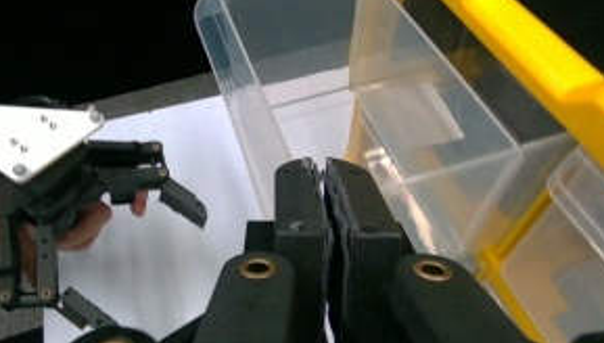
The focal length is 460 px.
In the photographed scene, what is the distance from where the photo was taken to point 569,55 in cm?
14.2

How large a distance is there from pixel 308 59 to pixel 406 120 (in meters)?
0.06

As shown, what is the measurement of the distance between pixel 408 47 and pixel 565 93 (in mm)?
68

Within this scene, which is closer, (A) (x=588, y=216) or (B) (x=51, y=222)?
(A) (x=588, y=216)

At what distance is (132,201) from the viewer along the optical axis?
13.41 inches

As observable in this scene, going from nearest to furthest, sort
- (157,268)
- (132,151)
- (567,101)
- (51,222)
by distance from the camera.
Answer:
(567,101) < (51,222) < (132,151) < (157,268)

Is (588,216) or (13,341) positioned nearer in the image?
(588,216)

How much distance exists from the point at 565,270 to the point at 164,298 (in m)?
0.34

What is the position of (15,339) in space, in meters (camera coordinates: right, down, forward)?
(-0.309, 0.182, 0.474)

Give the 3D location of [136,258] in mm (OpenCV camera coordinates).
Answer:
(-159, 83, 430)

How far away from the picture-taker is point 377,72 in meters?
0.22

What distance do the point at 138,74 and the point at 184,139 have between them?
2.599 feet

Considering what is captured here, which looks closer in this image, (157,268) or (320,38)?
(320,38)

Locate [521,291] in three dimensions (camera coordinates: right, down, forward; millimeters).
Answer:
(89, 49, 192)

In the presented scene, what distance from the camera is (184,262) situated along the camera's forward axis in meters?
0.43

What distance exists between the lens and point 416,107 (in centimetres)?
19.9

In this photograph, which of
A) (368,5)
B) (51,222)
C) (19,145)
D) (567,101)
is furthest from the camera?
(51,222)

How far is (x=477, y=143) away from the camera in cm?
16.5

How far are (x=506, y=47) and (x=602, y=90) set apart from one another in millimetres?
33

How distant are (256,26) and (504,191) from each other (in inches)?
4.92

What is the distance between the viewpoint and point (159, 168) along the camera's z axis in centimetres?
32.6

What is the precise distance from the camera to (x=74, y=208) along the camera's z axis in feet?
0.98

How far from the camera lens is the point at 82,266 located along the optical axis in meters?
0.42
